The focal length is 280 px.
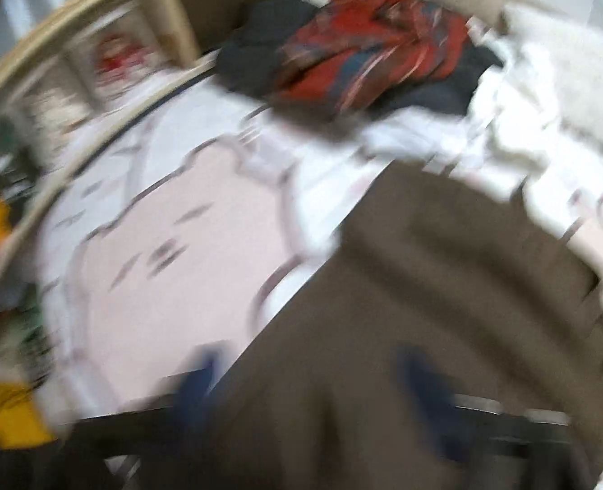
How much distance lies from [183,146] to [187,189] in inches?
3.64

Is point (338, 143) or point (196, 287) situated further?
point (338, 143)

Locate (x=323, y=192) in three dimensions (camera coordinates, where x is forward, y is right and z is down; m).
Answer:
(0.309, 0.024, -0.059)

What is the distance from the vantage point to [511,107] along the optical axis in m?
0.308

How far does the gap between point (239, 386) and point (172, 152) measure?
32.9 cm

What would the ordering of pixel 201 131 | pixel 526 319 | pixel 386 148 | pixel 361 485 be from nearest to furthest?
pixel 361 485
pixel 526 319
pixel 386 148
pixel 201 131

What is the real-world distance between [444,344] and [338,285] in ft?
0.362

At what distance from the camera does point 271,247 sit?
0.908 ft

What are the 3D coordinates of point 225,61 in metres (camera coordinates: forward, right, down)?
(0.376, -0.127, -0.308)

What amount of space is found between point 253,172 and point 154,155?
174 mm

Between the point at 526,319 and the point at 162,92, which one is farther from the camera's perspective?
the point at 162,92

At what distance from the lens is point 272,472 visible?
0.170 m

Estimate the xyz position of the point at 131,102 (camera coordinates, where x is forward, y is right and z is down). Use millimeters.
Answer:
(430, -341, -296)

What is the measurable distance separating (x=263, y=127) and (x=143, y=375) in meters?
0.342

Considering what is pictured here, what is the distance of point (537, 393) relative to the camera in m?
0.155

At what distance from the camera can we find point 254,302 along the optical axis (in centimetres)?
24.9

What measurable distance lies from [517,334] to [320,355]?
0.182 m

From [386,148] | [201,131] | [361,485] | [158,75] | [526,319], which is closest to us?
[361,485]

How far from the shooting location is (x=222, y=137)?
1.199 ft

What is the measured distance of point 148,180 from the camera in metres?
0.338

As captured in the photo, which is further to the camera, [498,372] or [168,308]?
[168,308]

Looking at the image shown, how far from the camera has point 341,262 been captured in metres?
0.257

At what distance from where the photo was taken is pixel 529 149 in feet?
0.927
